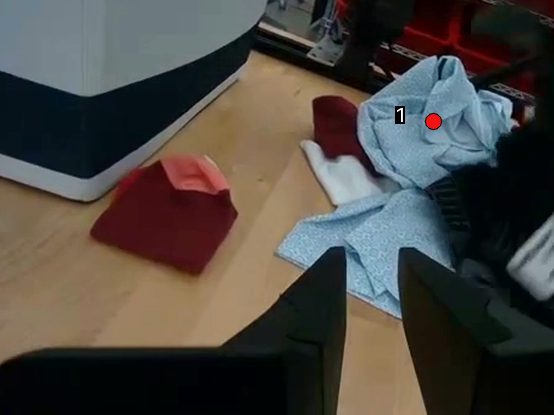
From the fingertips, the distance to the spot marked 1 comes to 36.4 cm.
